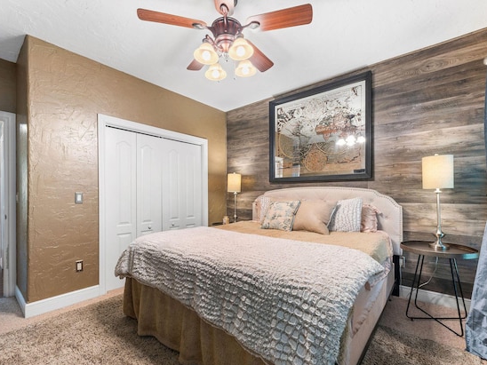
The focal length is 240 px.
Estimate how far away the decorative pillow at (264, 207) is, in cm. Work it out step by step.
Opposite edges: (270, 197), (259, 221)
Actual size ≈ 37.7 cm
Size in pixels = √((270 - 259)² + (221 - 197)²) = 26 px
Distance from the camera = focal length × actual size / size in pixels = 240 × 37.7 / 26 = 348.0 cm
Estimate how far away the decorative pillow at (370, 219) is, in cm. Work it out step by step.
Opposite edges: (370, 204), (369, 232)
Actual size ≈ 30.2 cm
Size in pixels = √((370 - 369)² + (232 - 204)²) = 28 px
Distance from the camera = focal length × actual size / size in pixels = 240 × 30.2 / 28 = 258.9 cm
